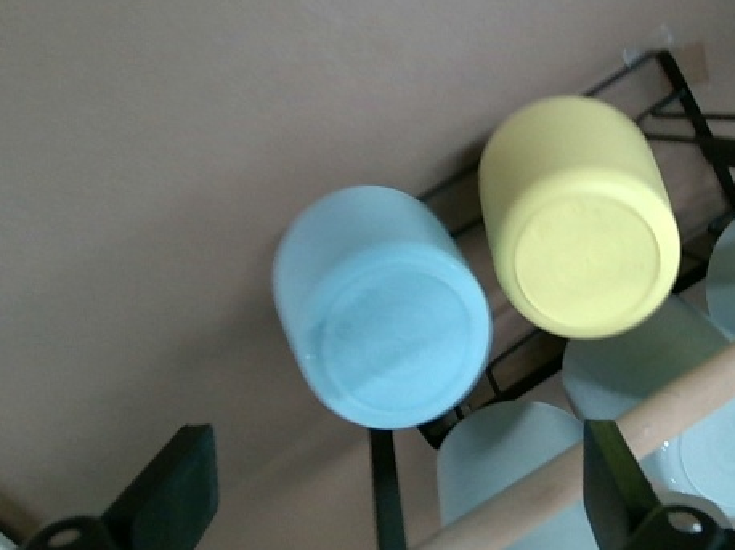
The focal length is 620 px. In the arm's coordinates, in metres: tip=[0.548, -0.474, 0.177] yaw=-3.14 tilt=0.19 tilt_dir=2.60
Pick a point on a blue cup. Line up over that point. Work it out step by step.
Blue cup: pixel (381, 308)
Where the gripper would land: (394, 391)
Error right in the image ≈ -0.003 m
Error up in the image ≈ 0.026 m
Image right, in the arm's axes = (cos(yaw), sin(yaw)) = (cos(-3.14), sin(-3.14)) = (-1.000, -0.002)
Image up, in the arm's axes = (-sin(yaw), cos(yaw)) = (0.002, -1.000)
Move = error right × image right + error up × image up = -0.003 × (-1.000, -0.002) + 0.026 × (0.002, -1.000) = (0.003, -0.026) m
New position = tip + move = (0.548, -0.474) + (0.003, -0.026) = (0.551, -0.500) m
Distance to move = √(0.003² + (-0.026)²) = 0.026 m
Lined up to begin with (within 0.02 m)? 0.026 ≥ 0.02, so no
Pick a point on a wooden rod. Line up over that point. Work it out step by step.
Wooden rod: pixel (694, 393)
Where the gripper would land: (394, 391)
Error right in the image ≈ 0.088 m
Error up in the image ≈ -0.001 m
Image right, in the arm's axes = (cos(yaw), sin(yaw)) = (cos(-3.14), sin(-3.14)) = (-1.000, -0.002)
Image up, in the arm's axes = (-sin(yaw), cos(yaw)) = (0.002, -1.000)
Move = error right × image right + error up × image up = 0.088 × (-1.000, -0.002) + (-0.001) × (0.002, -1.000) = (-0.088, 0.001) m
New position = tip + move = (0.548, -0.474) + (-0.088, 0.001) = (0.460, -0.473) m
Distance to move = √((-0.088)² + 0.001²) = 0.088 m
Lined up to begin with (within 0.02 m)? 0.088 ≥ 0.02, so no
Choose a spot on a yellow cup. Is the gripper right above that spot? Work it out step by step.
Yellow cup: pixel (581, 217)
Where the gripper would land: (394, 391)
Error right in the image ≈ 0.059 m
Error up in the image ≈ 0.050 m
Image right, in the arm's axes = (cos(yaw), sin(yaw)) = (cos(-3.14), sin(-3.14)) = (-1.000, -0.002)
Image up, in the arm's axes = (-sin(yaw), cos(yaw)) = (0.002, -1.000)
Move = error right × image right + error up × image up = 0.059 × (-1.000, -0.002) + 0.050 × (0.002, -1.000) = (-0.059, -0.050) m
New position = tip + move = (0.548, -0.474) + (-0.059, -0.050) = (0.489, -0.524) m
Distance to move = √((-0.059)² + (-0.050)²) = 0.077 m
Lined up (within 0.02 m)? 0.077 ≥ 0.02, so no
